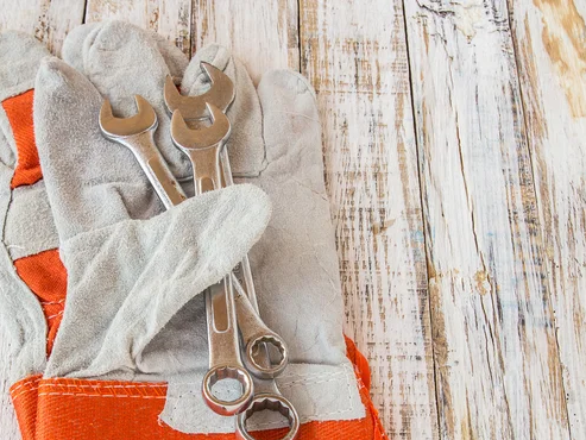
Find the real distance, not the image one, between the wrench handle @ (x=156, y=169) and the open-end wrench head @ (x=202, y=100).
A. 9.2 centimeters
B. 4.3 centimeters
B. 4.3 centimeters
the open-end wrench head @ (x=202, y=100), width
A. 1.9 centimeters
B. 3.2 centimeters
B. 3.2 centimeters
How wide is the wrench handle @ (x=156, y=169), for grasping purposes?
1.1 centimeters
